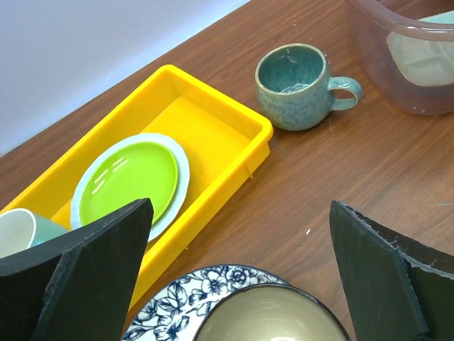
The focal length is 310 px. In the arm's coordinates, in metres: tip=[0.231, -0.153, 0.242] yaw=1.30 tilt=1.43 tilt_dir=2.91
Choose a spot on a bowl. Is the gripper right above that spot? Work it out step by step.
Bowl: pixel (280, 313)
Going straight down, the gripper lands at: (305, 290)
Offset right in the image ≈ -0.012 m
Offset up in the image ≈ -0.030 m
Image right, in the arm's axes = (cos(yaw), sin(yaw)) = (cos(1.30), sin(1.30)) = (0.267, 0.964)
Image up, in the arm's axes = (-sin(yaw), cos(yaw)) = (-0.964, 0.267)
Move = offset right × image right + offset up × image up = -0.012 × (0.267, 0.964) + (-0.030) × (-0.964, 0.267) = (0.026, -0.020) m
Goal = tip + move = (0.231, -0.153) + (0.026, -0.020) = (0.257, -0.173) m
Distance to move = √(0.026² + (-0.020)²) = 0.033 m
Lined up (within 0.02 m)? 0.033 ≥ 0.02, so no
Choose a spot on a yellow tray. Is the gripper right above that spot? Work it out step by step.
Yellow tray: pixel (222, 135)
Going straight down, the gripper lands at: (305, 290)
Offset right in the image ≈ -0.103 m
Offset up in the image ≈ 0.227 m
Image right, in the arm's axes = (cos(yaw), sin(yaw)) = (cos(1.30), sin(1.30)) = (0.267, 0.964)
Image up, in the arm's axes = (-sin(yaw), cos(yaw)) = (-0.964, 0.267)
Move = offset right × image right + offset up × image up = -0.103 × (0.267, 0.964) + 0.227 × (-0.964, 0.267) = (-0.246, -0.039) m
Goal = tip + move = (0.231, -0.153) + (-0.246, -0.039) = (-0.015, -0.192) m
Distance to move = √((-0.246)² + (-0.039)²) = 0.249 m
Lined up (within 0.02 m)? 0.249 ≥ 0.02, so no
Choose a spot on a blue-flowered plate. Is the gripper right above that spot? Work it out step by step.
Blue-flowered plate: pixel (171, 317)
Going straight down, the gripper lands at: (305, 290)
Offset right in the image ≈ -0.131 m
Offset up in the image ≈ -0.027 m
Image right, in the arm's axes = (cos(yaw), sin(yaw)) = (cos(1.30), sin(1.30)) = (0.267, 0.964)
Image up, in the arm's axes = (-sin(yaw), cos(yaw)) = (-0.964, 0.267)
Move = offset right × image right + offset up × image up = -0.131 × (0.267, 0.964) + (-0.027) × (-0.964, 0.267) = (-0.009, -0.133) m
Goal = tip + move = (0.231, -0.153) + (-0.009, -0.133) = (0.222, -0.286) m
Distance to move = √((-0.009)² + (-0.133)²) = 0.133 m
Lined up (within 0.02 m)? 0.133 ≥ 0.02, so no
